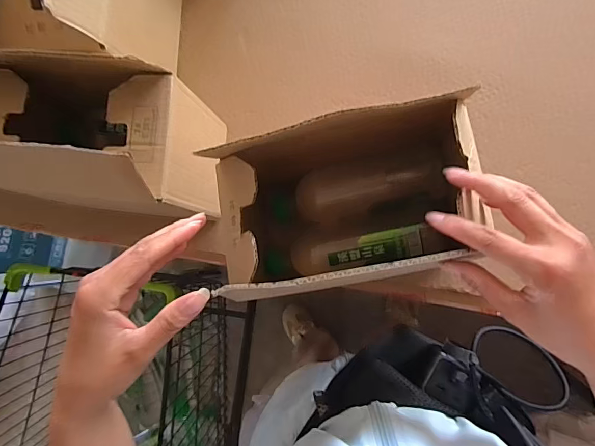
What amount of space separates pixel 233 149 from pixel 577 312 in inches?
10.07

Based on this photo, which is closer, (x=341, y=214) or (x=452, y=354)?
(x=452, y=354)

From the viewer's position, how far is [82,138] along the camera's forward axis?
0.51 meters

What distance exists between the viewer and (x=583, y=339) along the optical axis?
243 mm

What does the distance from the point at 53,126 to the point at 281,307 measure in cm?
91.1

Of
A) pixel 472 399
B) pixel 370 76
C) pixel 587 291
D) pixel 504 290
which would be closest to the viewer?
pixel 587 291

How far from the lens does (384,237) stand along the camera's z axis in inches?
17.05

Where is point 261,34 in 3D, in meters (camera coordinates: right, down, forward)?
(-0.050, -0.265, 0.558)

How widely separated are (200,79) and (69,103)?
168 mm

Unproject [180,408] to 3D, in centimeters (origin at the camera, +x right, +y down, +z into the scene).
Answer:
(-20.6, 32.7, 70.0)

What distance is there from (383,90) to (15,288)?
2.193 feet

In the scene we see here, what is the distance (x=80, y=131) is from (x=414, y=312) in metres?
1.01

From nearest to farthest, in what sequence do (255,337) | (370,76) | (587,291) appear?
1. (587,291)
2. (370,76)
3. (255,337)

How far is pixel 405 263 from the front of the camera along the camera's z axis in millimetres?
277

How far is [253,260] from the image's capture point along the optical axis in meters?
0.31

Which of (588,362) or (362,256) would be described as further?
(362,256)

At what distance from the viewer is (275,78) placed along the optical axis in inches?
21.70

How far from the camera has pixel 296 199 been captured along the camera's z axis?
1.584ft

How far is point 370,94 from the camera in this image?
1.703ft

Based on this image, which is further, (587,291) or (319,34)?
(319,34)

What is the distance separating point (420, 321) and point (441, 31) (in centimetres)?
88.4

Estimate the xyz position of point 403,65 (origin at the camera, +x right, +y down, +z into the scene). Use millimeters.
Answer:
(137, -204, 514)

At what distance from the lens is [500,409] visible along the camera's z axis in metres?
0.41
